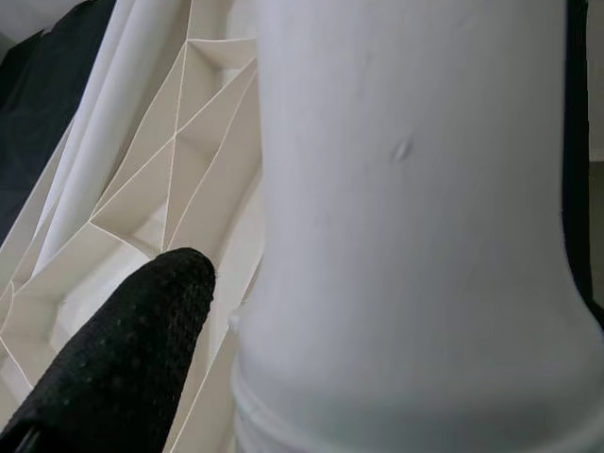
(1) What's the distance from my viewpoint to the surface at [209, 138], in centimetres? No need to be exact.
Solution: 28 cm
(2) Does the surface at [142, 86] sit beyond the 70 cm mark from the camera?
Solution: no
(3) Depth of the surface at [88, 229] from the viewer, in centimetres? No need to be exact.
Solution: 30 cm
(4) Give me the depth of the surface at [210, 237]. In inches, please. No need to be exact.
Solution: 10 in
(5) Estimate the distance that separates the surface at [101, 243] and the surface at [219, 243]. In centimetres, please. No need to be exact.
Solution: 12 cm
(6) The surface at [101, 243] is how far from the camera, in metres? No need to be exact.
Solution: 0.30 m
